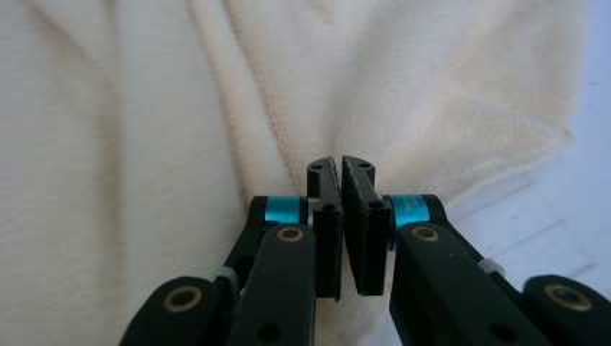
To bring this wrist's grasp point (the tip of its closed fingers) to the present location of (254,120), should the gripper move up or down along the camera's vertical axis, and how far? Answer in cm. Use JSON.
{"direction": "up", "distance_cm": 3.2}

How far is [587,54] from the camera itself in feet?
0.587

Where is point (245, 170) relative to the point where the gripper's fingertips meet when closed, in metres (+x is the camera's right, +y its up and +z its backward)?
(-0.036, 0.007, -0.032)

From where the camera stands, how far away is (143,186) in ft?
0.461

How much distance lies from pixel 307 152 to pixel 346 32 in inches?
3.23

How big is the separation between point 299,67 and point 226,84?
0.130 feet

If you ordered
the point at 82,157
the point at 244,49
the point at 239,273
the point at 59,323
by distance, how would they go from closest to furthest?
the point at 239,273 → the point at 59,323 → the point at 82,157 → the point at 244,49

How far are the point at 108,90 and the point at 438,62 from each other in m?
0.177

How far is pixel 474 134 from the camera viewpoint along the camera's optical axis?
0.511 feet

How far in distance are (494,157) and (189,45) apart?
17.1cm

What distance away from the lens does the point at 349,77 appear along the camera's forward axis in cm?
16.8

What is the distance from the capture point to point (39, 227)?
5.18 inches

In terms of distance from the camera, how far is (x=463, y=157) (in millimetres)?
150

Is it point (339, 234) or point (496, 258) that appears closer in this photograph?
point (339, 234)

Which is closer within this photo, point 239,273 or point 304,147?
point 239,273

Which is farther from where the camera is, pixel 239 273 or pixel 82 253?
pixel 82 253

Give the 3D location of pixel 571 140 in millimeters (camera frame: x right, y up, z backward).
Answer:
(134, 16, -156)

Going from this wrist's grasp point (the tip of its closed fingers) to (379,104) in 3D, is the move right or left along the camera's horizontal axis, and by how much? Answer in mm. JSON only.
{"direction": "right", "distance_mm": 30}

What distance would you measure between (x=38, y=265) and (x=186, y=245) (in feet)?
0.194

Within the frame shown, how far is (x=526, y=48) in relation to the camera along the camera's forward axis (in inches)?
7.08

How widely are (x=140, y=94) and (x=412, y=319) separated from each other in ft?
0.523

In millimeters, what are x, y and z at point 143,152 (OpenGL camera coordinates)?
(-76, 10, -147)

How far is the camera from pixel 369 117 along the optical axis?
0.158m

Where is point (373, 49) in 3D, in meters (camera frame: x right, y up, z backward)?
(0.039, 0.069, -0.176)

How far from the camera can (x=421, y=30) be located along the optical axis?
183 millimetres

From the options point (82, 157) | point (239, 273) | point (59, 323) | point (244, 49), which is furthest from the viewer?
point (244, 49)

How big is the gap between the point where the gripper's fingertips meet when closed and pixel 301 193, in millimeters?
30
